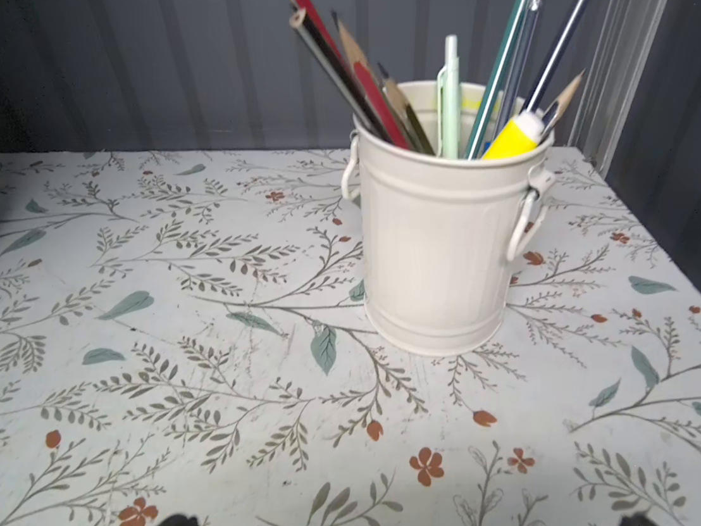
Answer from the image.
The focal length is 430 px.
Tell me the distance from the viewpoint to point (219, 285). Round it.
Around 0.30 metres.
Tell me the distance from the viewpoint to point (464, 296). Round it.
Around 0.22 metres.
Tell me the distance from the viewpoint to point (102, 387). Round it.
Around 0.24 metres.
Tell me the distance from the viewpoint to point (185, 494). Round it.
Around 0.19 metres.
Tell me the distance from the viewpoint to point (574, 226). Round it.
Around 0.33 metres.
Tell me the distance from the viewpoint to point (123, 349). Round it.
Around 0.26 metres.
